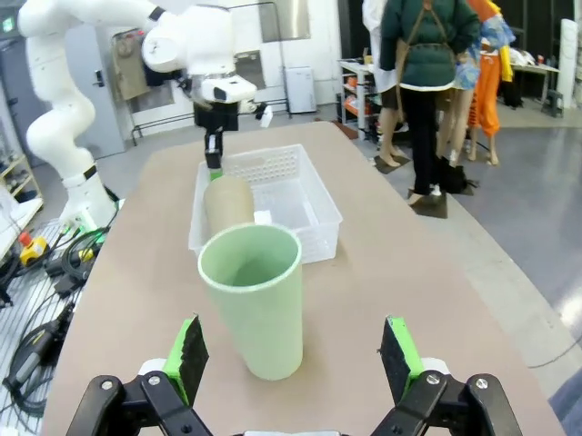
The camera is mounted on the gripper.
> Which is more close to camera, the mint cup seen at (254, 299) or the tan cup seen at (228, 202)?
mint cup
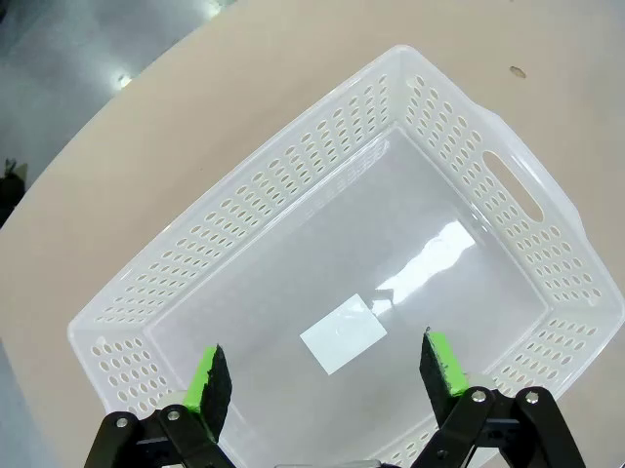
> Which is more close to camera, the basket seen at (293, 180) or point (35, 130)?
basket seen at (293, 180)
